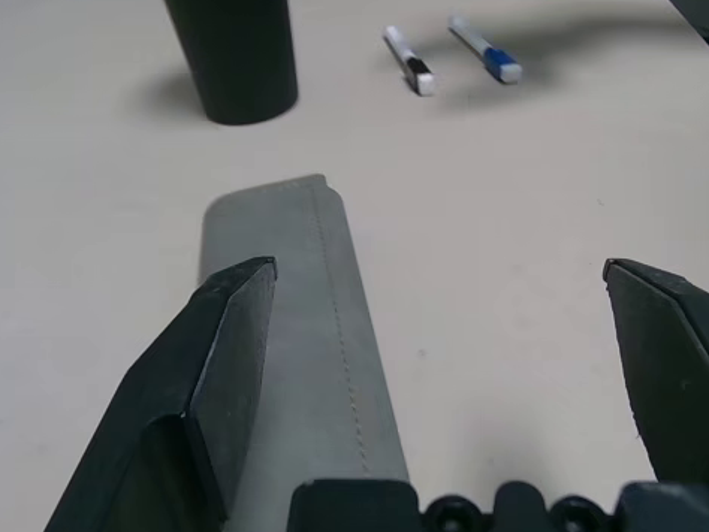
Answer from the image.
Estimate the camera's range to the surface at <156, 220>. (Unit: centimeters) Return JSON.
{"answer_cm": 28.8}

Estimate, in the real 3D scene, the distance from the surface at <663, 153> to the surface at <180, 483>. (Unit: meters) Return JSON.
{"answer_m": 0.282}

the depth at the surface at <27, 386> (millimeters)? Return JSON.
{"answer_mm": 220}

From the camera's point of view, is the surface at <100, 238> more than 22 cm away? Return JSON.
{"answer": true}

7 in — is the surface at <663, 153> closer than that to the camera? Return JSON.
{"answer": false}

